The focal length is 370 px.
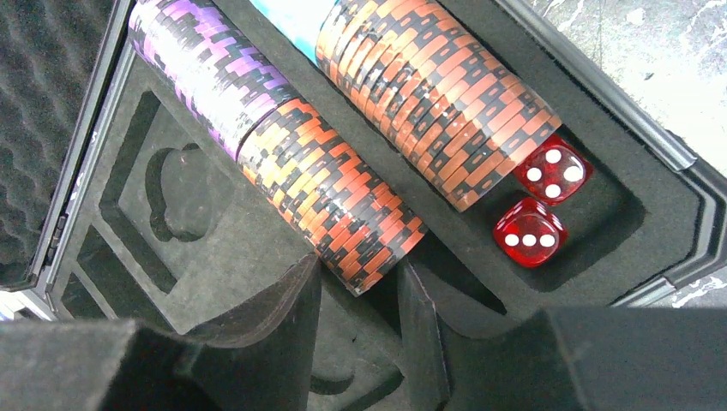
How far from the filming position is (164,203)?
0.708ft

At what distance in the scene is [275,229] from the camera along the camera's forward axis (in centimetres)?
15.6

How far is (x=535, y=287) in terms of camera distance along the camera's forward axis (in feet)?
0.40

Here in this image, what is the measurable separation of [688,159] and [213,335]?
0.12 m

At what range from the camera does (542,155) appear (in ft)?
0.37

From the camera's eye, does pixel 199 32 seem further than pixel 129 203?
No

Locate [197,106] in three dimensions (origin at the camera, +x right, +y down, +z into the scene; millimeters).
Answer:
(-61, -38, 136)

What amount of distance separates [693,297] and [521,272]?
84 millimetres

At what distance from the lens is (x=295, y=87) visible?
13.4 centimetres

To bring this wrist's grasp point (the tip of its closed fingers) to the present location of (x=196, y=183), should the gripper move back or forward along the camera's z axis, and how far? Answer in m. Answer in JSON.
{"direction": "forward", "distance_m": 0.052}

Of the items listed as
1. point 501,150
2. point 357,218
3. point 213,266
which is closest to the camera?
point 501,150

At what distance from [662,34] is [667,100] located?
0.91 inches

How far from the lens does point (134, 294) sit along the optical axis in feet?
0.81

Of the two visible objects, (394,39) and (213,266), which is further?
(213,266)

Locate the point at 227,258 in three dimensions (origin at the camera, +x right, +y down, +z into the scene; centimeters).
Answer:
(-6.4, 2.3, 17.4)

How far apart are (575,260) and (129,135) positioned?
0.21m

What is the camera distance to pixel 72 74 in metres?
0.19

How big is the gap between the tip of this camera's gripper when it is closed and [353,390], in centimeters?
7.5

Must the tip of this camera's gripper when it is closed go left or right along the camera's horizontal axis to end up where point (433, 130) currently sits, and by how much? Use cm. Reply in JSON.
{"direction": "right", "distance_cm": 2.1}

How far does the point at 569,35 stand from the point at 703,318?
0.14 meters

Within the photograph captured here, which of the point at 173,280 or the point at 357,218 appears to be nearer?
the point at 357,218

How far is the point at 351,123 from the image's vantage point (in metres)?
0.13

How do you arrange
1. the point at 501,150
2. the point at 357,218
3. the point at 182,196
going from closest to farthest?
the point at 501,150 → the point at 357,218 → the point at 182,196

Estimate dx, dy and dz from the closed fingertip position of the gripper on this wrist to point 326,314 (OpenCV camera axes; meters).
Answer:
(-0.017, 0.033, 0.035)

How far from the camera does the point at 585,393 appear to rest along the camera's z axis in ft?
0.10

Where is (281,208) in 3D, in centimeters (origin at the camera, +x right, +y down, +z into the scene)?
(-2.9, 0.0, 13.3)
